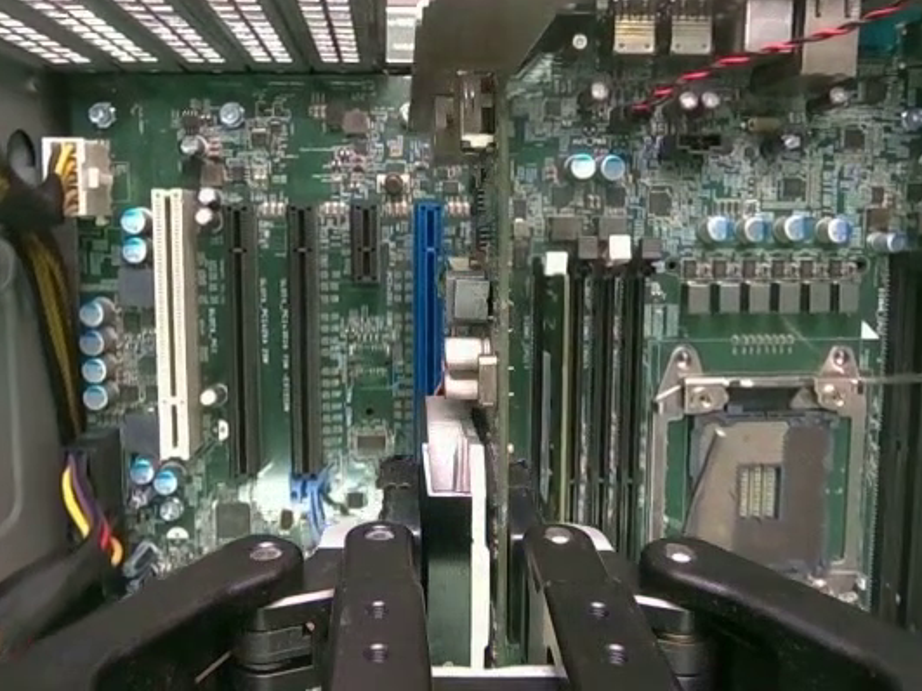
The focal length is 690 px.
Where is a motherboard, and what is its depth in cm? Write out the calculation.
Pixel: (704, 238)
Edges: (82, 344), (885, 310)
Span in the image = √((885 − 82)² + (344 − 310)²) = 804 px
Actual span ≈ 27.1 cm
Depth = focal length × actual span / span in the image = 690 × 27.1 / 804 = 23.3 cm
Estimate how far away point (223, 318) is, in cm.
22.6
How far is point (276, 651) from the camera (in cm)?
9.5
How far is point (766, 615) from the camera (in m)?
0.09
